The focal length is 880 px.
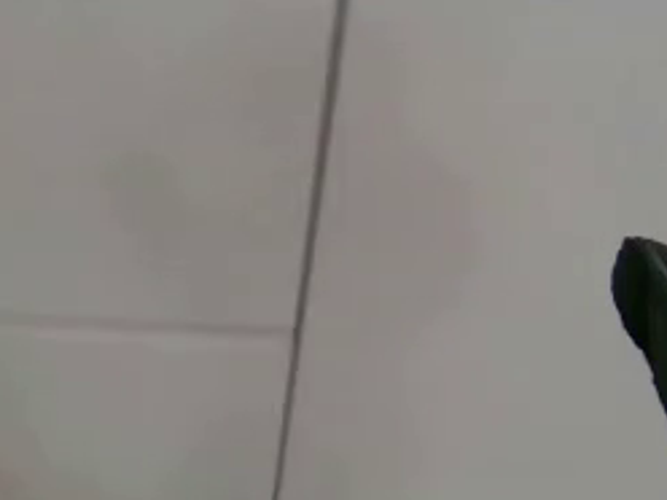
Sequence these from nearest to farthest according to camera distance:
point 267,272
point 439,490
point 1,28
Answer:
point 1,28
point 267,272
point 439,490

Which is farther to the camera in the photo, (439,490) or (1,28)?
(439,490)

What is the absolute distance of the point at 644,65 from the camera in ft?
1.00

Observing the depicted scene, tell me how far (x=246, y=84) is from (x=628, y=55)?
0.12 metres

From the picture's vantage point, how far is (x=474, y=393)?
408mm

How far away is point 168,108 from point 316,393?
0.16 metres

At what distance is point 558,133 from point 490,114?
0.03 metres

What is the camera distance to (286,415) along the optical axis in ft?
1.33

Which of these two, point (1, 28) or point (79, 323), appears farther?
point (79, 323)

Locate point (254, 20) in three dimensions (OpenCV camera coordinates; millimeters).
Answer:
(-26, -73, 278)

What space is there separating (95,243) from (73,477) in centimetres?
15.2

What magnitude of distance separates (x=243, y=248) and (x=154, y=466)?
5.64 inches

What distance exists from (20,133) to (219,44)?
76mm

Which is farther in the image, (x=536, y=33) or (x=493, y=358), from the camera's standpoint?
(x=493, y=358)

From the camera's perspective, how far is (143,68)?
28.4 centimetres

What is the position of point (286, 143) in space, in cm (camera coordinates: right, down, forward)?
(-1.8, -3.7, 31.0)

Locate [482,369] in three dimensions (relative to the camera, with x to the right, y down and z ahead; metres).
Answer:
(0.065, 0.053, 0.397)

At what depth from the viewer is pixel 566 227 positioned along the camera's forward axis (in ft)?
1.14

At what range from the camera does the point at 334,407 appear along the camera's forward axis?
1.326 feet

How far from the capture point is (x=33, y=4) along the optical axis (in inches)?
10.41

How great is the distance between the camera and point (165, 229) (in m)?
0.33

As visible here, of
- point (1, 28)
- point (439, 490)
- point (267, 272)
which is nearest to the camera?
point (1, 28)

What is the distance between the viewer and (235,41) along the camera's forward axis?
0.926 feet
